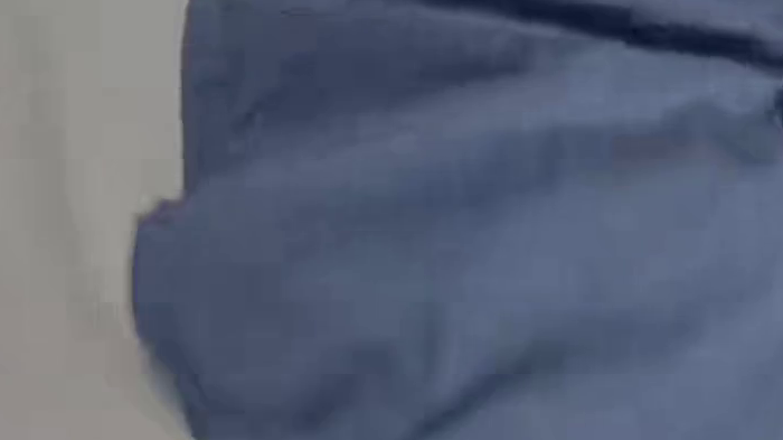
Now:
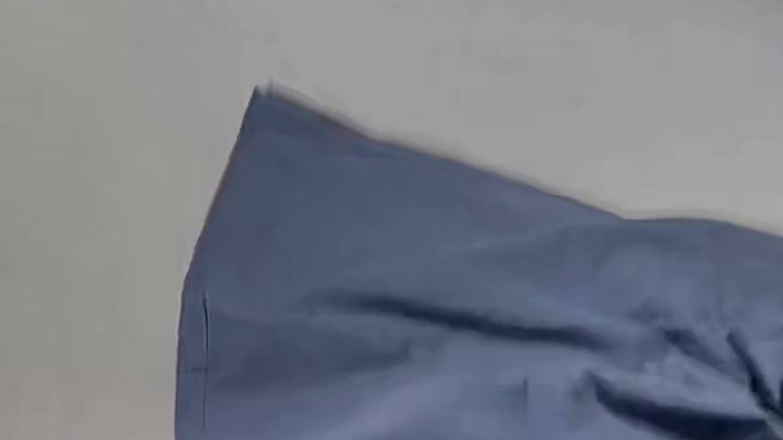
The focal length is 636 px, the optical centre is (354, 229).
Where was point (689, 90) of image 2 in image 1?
out of view
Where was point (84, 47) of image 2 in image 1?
out of view
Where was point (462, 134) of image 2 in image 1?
out of view
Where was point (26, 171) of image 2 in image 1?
out of view
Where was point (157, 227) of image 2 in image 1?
out of view
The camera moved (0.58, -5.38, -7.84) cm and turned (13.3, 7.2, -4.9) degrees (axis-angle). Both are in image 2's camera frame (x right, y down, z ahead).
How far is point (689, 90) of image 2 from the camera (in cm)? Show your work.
Match in image 1: out of view, so can't triangulate
Depth ≈ 49.9 cm
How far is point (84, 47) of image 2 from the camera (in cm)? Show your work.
Match in image 1: out of view, so can't triangulate
Depth ≈ 38.9 cm
